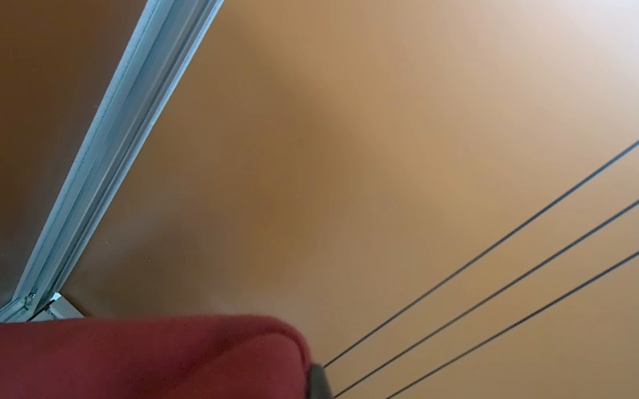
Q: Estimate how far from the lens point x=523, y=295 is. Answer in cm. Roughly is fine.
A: Looks like 38 centimeters.
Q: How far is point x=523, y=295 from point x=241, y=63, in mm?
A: I get 332 millimeters.
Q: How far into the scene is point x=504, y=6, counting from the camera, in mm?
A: Estimated at 287 millimeters.
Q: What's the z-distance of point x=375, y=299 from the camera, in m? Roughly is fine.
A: About 0.43 meters from the camera.
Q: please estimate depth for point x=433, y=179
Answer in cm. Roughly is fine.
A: 36 centimeters from the camera.
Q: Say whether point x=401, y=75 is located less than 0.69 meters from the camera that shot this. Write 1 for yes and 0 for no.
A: 1
